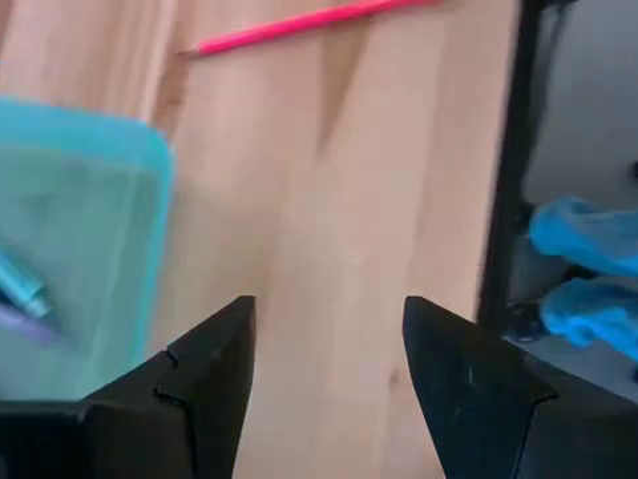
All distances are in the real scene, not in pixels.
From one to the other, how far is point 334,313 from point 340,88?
14.5 cm

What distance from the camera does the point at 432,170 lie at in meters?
0.292

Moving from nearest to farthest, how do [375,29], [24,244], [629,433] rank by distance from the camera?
[629,433] → [24,244] → [375,29]

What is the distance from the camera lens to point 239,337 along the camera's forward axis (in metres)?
0.083

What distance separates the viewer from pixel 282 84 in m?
0.273

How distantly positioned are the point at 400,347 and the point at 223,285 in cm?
12.0

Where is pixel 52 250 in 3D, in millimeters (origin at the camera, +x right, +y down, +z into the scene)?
(-153, 6, 238)

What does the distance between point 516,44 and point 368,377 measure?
0.828ft

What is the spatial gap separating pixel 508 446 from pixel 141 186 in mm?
237

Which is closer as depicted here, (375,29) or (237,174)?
(237,174)

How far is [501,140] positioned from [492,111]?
2.1 centimetres

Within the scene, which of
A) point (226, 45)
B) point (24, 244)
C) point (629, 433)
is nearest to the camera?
point (629, 433)

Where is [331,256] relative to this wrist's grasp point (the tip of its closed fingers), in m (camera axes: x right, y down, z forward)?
(0.003, -0.010, 0.164)

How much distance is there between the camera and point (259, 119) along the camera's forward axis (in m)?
0.269

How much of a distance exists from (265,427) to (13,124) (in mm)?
231

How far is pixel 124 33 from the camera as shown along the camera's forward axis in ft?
0.834

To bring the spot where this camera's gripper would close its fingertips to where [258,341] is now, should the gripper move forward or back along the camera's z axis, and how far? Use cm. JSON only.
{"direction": "forward", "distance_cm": 15.1}

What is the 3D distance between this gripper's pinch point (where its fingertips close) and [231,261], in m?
0.161

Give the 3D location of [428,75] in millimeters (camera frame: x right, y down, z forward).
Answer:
(74, -111, 295)

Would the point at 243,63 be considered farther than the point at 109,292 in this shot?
Yes

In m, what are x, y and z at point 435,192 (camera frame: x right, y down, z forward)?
(0.077, -0.031, 0.291)

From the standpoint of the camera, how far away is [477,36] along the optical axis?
12.01 inches

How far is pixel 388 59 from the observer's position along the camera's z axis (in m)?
0.290

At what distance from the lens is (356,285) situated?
0.276 m

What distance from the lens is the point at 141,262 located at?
9.77 inches

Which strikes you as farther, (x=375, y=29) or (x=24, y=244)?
(x=375, y=29)

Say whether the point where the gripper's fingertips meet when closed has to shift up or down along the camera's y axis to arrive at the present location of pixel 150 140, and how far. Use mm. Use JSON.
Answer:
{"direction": "up", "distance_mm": 80}
